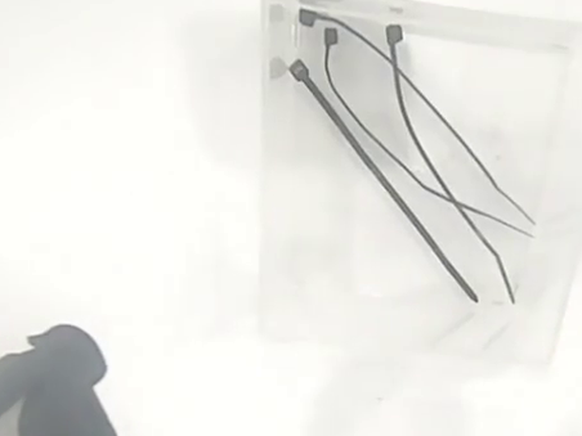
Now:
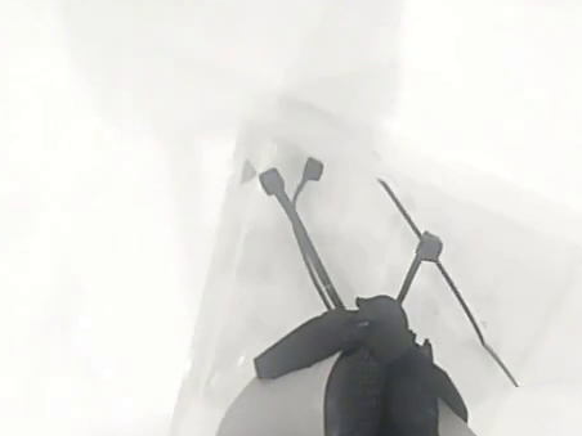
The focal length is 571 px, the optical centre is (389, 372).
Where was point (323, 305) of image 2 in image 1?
[370, 176]
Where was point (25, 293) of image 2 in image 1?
[144, 217]
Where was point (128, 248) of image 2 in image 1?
[209, 161]
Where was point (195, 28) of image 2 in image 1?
out of view
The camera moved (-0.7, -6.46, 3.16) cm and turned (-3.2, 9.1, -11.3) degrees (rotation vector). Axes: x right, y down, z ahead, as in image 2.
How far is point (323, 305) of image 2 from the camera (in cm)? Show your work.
Same point in image 1: (370, 176)
Lens distortion: small
With the camera's turn undone = (370, 176) rotated by (3.2, -9.1, 11.3) degrees = (321, 128)
Parallax in y = 128 - 305 = -177 px
Pixels from centre = 128 - 372 = -244 px
Depth = (focal length * move down - pixels from centre * move ahead) / parallax = (571 * (-6.46) - (-244) * 3.16) / (-177) = (-3688.66 - (-771.04)) / (-177) = -2917.62 / (-177) = 16.5 cm
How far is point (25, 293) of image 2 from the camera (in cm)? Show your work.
Same point in image 1: (144, 217)
Lens distortion: small
With the camera's turn undone = (144, 217) rotated by (3.2, -9.1, 11.3) degrees = (66, 108)
Parallax in y = 108 - 293 = -185 px
Pixels from centre = 108 - 372 = -264 px
Depth = (focal length * move down - pixels from centre * move ahead) / parallax = (571 * (-6.46) - (-264) * 3.16) / (-185) = (-3688.66 - (-834.24)) / (-185) = -2854.42 / (-185) = 15.4 cm
